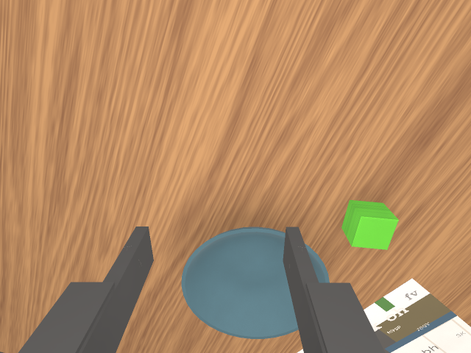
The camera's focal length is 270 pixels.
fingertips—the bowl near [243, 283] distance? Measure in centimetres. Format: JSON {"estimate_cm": 12.6}
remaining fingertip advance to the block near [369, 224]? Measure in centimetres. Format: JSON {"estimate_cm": 4.6}
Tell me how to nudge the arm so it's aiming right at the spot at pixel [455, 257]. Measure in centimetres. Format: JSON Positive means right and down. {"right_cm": 19.9, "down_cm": 6.6}
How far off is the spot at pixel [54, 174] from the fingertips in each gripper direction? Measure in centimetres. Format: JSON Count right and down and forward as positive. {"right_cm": -13.8, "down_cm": -0.3, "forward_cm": 8.4}
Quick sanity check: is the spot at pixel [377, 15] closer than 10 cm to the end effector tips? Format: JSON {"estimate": false}
